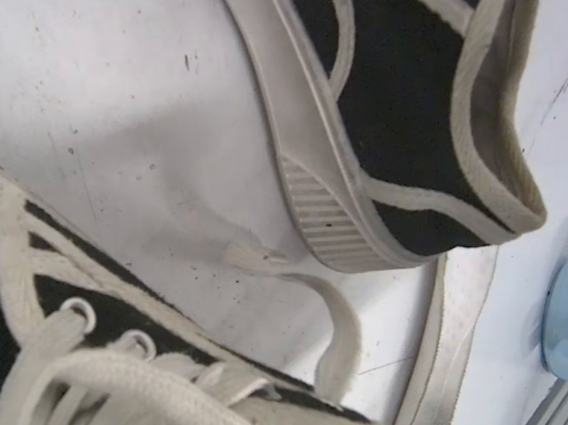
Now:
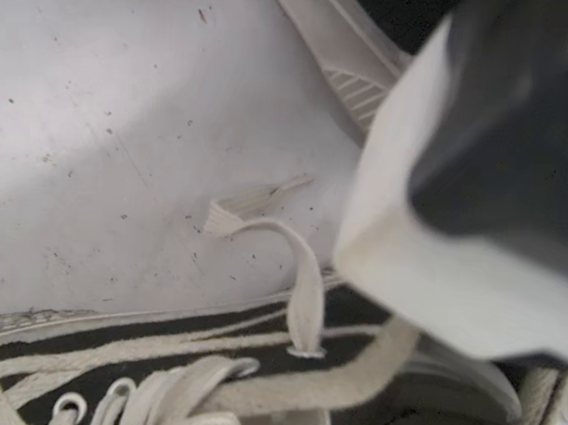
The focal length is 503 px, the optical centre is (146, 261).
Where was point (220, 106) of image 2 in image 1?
[181, 157]
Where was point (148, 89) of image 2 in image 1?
[119, 117]
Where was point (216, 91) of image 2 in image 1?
[182, 141]
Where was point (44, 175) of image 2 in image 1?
out of view
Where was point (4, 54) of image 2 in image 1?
out of view
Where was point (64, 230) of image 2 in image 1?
out of view
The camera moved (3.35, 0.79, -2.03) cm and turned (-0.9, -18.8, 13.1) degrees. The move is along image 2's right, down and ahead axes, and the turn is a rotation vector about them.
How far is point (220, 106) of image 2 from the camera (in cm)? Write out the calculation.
Match in image 1: (181, 157)
Lens distortion: small, but non-square pixels can throw off triangulation
Depth by eye ≈ 18.6 cm
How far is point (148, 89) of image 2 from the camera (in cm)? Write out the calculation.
Match in image 1: (119, 117)
Lens distortion: small, but non-square pixels can throw off triangulation
Depth by eye ≈ 17.8 cm
